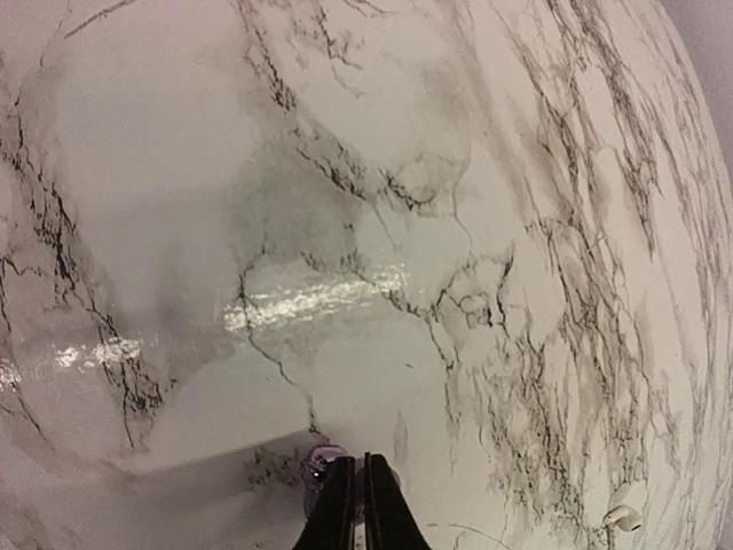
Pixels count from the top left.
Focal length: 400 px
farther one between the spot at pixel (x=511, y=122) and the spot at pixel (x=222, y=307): the spot at pixel (x=511, y=122)
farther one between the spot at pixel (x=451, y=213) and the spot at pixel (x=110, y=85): the spot at pixel (x=451, y=213)
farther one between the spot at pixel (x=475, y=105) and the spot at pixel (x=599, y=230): the spot at pixel (x=599, y=230)
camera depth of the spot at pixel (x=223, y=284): 101 millimeters
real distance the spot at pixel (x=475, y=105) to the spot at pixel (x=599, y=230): 92 millimeters
